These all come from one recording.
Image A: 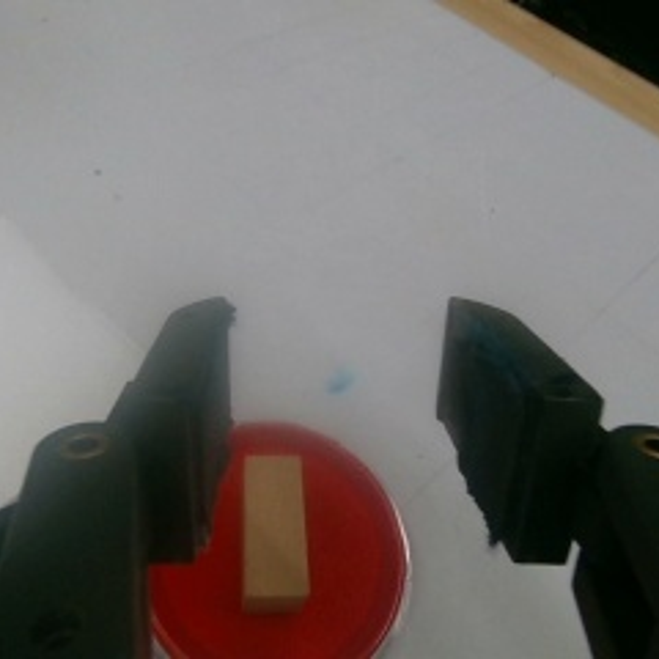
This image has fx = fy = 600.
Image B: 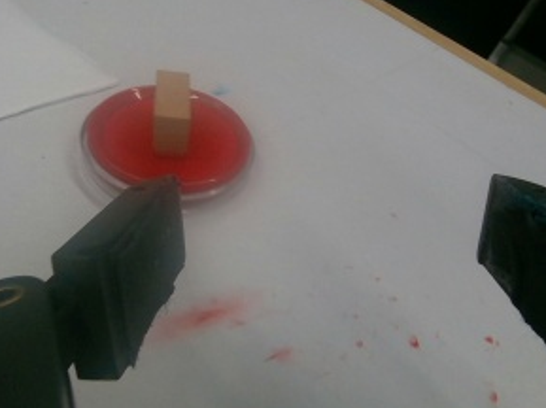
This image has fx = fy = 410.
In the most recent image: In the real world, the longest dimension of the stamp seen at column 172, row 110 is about 39 mm.
